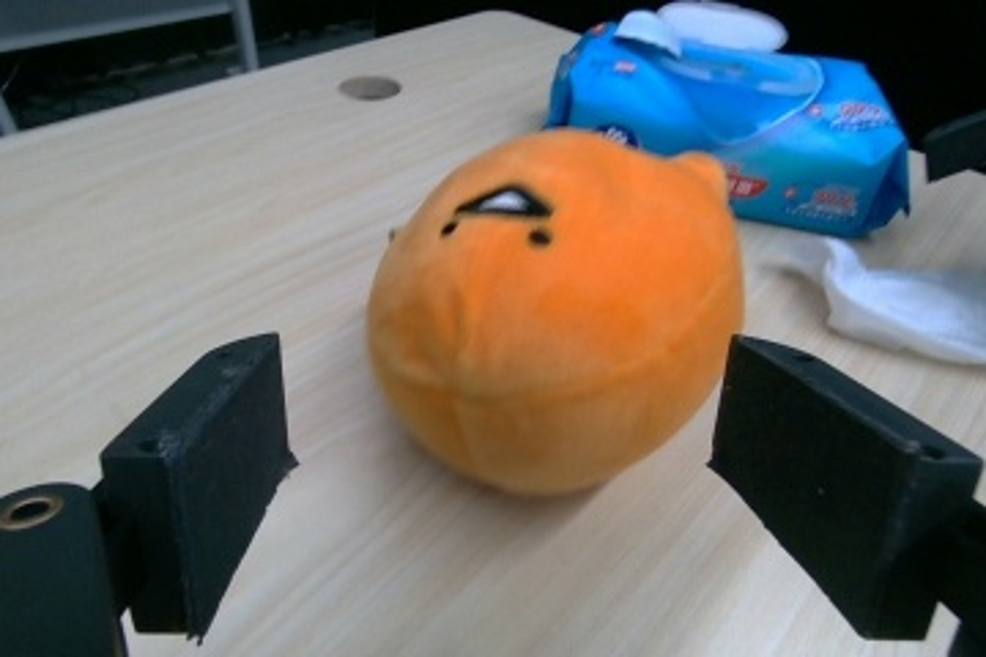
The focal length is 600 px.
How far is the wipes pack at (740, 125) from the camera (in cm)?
33.1
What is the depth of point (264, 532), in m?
0.204
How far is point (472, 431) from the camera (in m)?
0.168
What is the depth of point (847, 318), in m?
0.282
